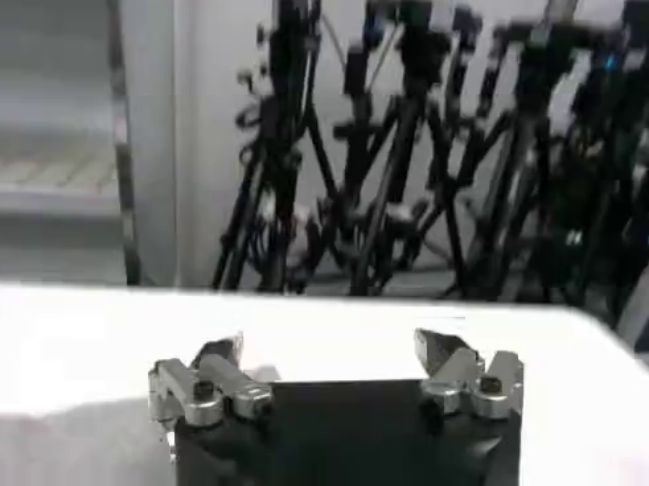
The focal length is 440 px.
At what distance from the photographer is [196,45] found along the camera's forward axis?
1125 mm

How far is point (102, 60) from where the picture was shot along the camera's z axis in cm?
94.7

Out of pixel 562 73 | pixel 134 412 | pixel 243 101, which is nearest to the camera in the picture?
pixel 134 412

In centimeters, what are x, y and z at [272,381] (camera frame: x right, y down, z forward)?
(-3.4, 9.2, 28.9)

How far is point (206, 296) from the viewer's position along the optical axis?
36.8cm

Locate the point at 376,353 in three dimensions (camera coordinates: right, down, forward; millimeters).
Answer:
(39, 83, 328)

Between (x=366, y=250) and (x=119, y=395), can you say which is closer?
(x=119, y=395)

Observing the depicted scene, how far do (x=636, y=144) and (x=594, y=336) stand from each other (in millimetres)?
816

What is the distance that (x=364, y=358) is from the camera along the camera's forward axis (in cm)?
32.0

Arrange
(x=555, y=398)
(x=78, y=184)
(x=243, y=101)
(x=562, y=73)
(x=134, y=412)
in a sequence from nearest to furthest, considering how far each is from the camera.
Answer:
1. (x=134, y=412)
2. (x=555, y=398)
3. (x=78, y=184)
4. (x=562, y=73)
5. (x=243, y=101)

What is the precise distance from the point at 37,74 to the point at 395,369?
40.16 inches

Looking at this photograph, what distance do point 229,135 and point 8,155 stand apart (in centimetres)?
54.5

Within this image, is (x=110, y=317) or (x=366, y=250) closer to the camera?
(x=110, y=317)

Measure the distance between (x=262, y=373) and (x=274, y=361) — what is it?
0.046 feet

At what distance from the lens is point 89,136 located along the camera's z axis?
0.951 metres

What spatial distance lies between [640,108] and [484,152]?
0.348 meters

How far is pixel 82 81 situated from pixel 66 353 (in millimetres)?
869

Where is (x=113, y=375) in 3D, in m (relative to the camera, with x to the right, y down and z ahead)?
(-0.136, 0.085, 0.277)

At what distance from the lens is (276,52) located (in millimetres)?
799

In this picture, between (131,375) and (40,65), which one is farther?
(40,65)

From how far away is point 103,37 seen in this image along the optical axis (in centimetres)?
93.2

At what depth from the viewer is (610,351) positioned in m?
0.364

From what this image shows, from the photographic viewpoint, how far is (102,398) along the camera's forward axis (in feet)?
0.850
